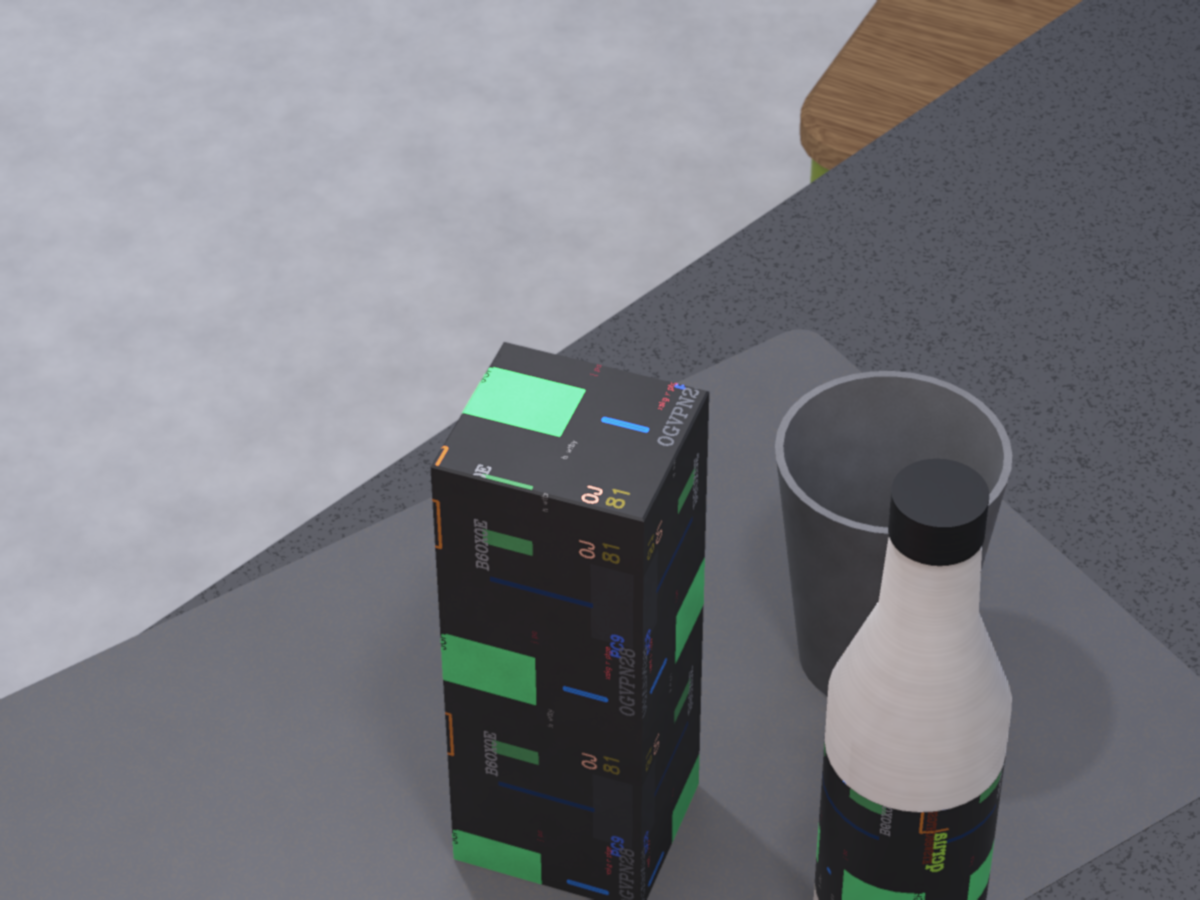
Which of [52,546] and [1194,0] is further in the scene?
[52,546]

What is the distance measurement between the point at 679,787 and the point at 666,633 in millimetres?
102

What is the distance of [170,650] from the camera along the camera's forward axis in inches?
47.44

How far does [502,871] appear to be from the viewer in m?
1.122

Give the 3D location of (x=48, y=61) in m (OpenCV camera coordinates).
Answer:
(-0.503, -0.354, 2.793)

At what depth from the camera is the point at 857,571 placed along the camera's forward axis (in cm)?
111.6

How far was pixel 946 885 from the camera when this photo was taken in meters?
1.026

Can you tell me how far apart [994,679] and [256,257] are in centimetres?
167.8

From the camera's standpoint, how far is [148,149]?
269.9 centimetres

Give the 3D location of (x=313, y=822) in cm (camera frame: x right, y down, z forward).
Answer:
(-10.7, 13.9, 114.2)

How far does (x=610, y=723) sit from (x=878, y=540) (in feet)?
0.415

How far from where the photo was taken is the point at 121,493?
238.6 centimetres

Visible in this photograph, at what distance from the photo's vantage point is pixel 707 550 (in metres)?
1.243

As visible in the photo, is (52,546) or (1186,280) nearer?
(1186,280)

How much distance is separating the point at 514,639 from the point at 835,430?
19.2 cm

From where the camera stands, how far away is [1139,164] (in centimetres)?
142.4

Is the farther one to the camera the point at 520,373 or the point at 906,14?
the point at 906,14
